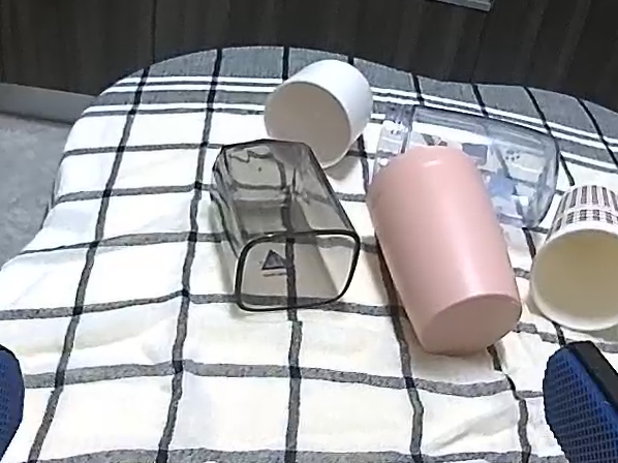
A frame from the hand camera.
(1) If a detector's box slid from the pink cup at (442,242) onto the white cup at (321,106) by mistake, did it slide right or left? Return JSON.
Solution: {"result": "left"}
(2) Which side of the photo, bottom or top, should a crop start from so that the white cup at (321,106) disappears before the pink cup at (442,242)? Return JSON.
Solution: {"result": "top"}
(3) In a Cartesian frame with y pointing up over the image, would subtracting the y of the white cup at (321,106) from the y of the pink cup at (442,242) give a negative or positive number? Return JSON.
Solution: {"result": "negative"}
(4) Would a right-to-left scan of this photo reach the pink cup at (442,242) before the white cup at (321,106)? Return JSON.
Solution: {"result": "yes"}
